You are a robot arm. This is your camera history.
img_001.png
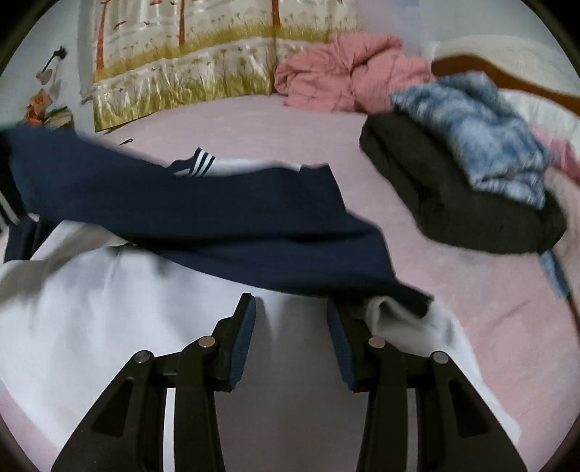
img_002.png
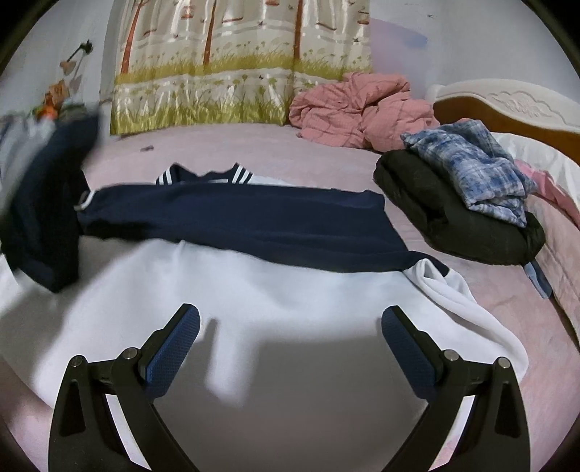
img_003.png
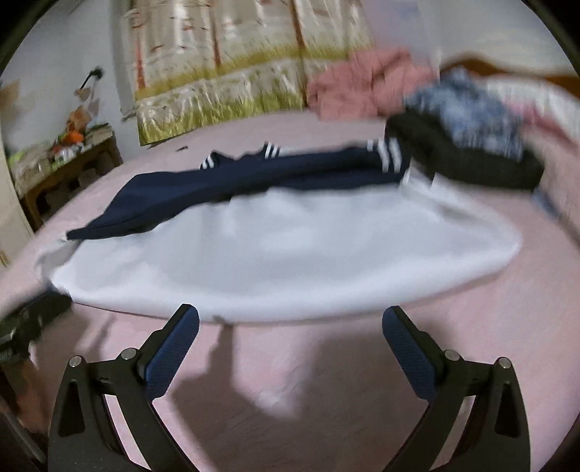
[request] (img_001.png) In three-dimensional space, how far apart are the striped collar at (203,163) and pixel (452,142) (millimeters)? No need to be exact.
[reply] 337 millimeters
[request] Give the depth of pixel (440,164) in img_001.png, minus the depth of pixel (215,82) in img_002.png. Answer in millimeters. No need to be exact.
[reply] -770 millimeters
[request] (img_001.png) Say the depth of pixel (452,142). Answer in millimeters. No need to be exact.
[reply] 162 millimeters
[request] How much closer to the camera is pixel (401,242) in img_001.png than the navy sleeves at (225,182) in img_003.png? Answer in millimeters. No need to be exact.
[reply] 37 millimeters
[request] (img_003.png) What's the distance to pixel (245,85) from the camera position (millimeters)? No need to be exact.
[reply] 1044 millimeters
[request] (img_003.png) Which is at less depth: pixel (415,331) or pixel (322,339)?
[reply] Pixel (415,331)
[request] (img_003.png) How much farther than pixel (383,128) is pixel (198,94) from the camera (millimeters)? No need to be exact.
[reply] 453 millimeters
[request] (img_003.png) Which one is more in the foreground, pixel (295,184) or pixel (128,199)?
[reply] Pixel (295,184)
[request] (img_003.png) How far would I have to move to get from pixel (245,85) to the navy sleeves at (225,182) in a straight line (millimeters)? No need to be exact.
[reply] 1185 millimeters
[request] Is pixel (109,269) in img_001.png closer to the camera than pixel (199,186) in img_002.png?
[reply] Yes
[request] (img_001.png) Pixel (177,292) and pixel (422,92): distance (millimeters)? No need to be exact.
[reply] 348 millimeters
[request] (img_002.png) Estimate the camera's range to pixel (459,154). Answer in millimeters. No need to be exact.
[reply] 224 millimeters
